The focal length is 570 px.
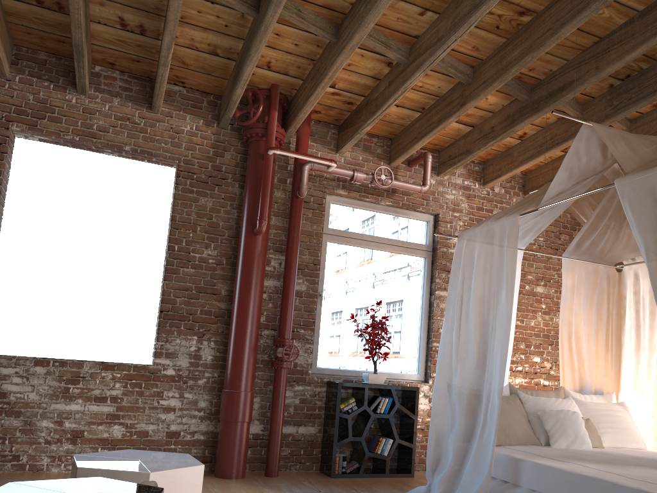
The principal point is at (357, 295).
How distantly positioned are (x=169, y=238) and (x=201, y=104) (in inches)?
50.3

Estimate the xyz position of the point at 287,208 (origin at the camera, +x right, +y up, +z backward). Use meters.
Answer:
(-0.66, 0.83, -5.40)

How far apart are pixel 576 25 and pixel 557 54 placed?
30.2 inches

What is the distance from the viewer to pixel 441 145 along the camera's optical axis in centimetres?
599

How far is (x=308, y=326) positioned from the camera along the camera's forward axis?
538 cm

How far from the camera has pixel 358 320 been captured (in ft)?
18.7

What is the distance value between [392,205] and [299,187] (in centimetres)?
121

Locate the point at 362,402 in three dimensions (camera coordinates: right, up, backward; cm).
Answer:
(6, -99, -526)

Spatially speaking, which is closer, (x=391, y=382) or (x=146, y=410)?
(x=146, y=410)

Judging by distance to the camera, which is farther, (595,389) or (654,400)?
(595,389)

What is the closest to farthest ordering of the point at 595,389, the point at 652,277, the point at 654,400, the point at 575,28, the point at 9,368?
the point at 652,277 < the point at 575,28 < the point at 9,368 < the point at 654,400 < the point at 595,389

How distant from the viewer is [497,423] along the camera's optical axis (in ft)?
12.2

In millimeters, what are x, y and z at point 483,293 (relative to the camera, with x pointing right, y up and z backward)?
(924, 18, -4128)

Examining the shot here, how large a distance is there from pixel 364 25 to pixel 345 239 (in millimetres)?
2328

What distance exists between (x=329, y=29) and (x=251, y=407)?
120 inches

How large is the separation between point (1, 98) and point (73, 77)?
0.57 meters

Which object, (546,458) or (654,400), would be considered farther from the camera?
(654,400)

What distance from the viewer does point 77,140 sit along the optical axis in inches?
186

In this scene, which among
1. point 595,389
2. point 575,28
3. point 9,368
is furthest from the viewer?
point 595,389

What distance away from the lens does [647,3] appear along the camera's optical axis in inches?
148

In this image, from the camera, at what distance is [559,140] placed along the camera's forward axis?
526 cm

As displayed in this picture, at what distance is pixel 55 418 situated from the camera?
448cm

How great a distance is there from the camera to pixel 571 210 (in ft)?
16.5
